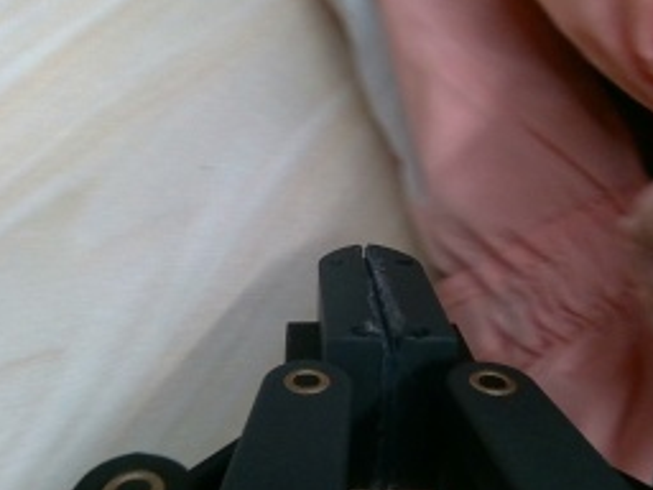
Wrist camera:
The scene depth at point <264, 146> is 13.8 centimeters.
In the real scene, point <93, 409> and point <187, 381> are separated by 1.9 centimeters, point to point.
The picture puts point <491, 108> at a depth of 12.5 centimeters.
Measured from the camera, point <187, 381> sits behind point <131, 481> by 5.3 centimeters.
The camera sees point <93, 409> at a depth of 10.7 centimeters.
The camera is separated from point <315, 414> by 6.6 centimeters.
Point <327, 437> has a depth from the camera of 6.2 centimeters.
